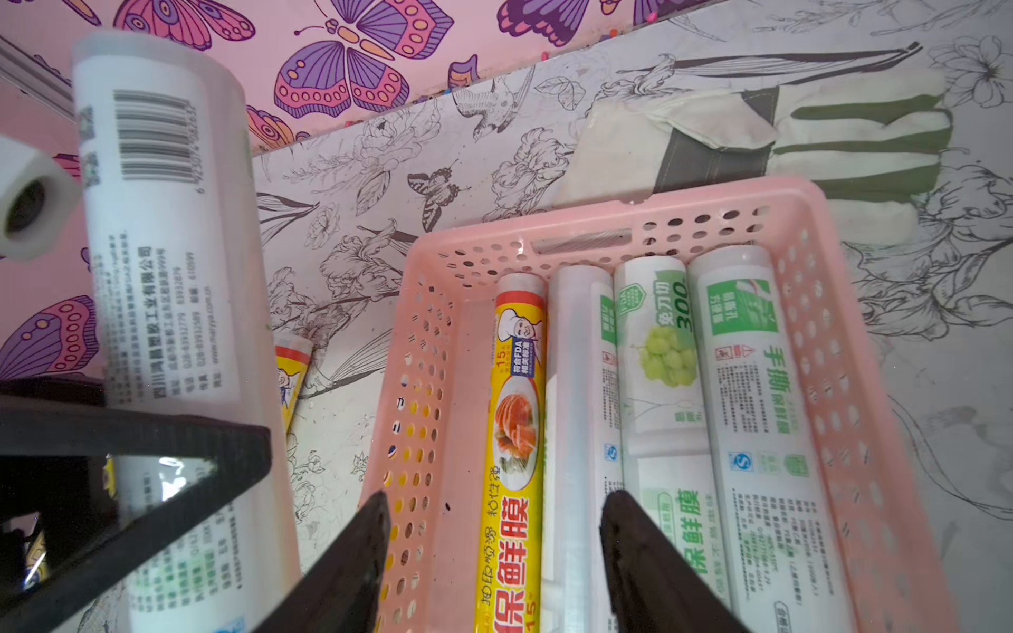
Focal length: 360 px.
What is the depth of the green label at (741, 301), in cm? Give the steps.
Actual size ~ 3.0 cm
Endpoints: (741, 279), (743, 331)
Size in the image = sqrt((743 - 741)**2 + (331 - 279)**2) = 52 px
Depth = focal length * actual size / size in the image = 360 * 3.0 / 52 = 20.8 cm
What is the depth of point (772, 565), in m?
0.164
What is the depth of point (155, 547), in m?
0.097
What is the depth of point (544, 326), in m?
0.265
